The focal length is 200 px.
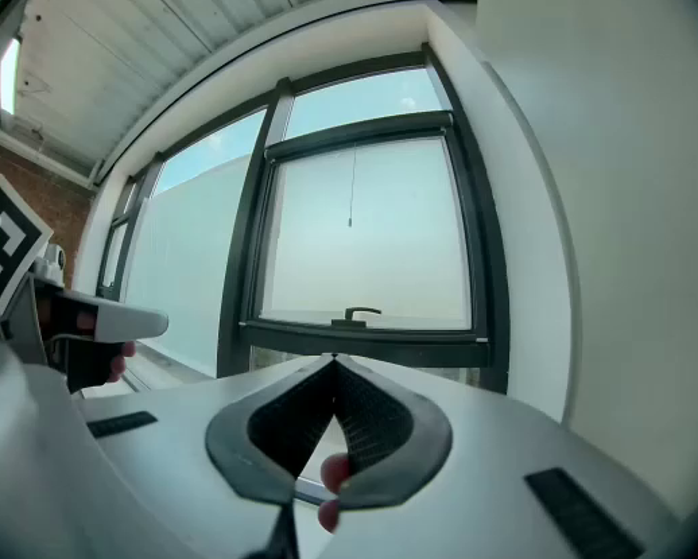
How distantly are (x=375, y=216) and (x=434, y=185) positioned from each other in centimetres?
25.5

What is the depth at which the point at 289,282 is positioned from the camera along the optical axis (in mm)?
778

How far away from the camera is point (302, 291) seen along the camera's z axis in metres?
0.754

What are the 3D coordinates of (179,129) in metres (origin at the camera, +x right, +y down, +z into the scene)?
(-1.492, -1.291, 1.150)

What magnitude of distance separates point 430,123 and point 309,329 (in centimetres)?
88.3

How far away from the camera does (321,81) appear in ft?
3.087

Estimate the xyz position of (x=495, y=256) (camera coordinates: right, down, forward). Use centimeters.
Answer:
(40.8, -5.4, 50.3)

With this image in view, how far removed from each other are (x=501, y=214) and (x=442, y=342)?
1.302 feet

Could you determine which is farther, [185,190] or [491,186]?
[185,190]

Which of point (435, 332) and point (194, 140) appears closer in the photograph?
point (435, 332)

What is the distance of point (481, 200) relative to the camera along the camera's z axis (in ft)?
1.745

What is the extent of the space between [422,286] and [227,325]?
0.718 meters

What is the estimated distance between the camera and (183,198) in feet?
3.619

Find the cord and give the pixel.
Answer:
(349, 221)

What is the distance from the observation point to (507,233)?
0.469 m

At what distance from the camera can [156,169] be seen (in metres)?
1.378

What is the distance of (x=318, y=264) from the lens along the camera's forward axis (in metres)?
0.753

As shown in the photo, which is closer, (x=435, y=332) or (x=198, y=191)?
(x=435, y=332)
